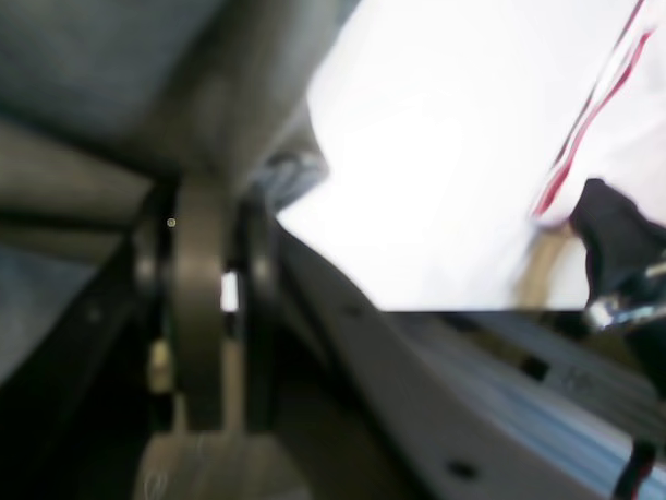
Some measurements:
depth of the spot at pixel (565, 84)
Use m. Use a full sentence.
Measured from the camera, the spot at pixel (565, 84) is 0.403 m away.

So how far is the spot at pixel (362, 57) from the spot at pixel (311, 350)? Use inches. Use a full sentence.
The estimated distance from the spot at pixel (311, 350) to the spot at pixel (362, 57) is 7.1 in.

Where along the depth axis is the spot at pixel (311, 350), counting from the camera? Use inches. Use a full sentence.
In camera coordinates, the spot at pixel (311, 350) has a depth of 3.2 in.

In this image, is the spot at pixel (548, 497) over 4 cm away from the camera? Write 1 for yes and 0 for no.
1

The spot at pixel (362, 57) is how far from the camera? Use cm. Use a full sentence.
The depth of the spot at pixel (362, 57) is 23.8 cm.

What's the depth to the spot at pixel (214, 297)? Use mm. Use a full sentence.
Relative to the camera, the spot at pixel (214, 297) sits at a depth of 89 mm.

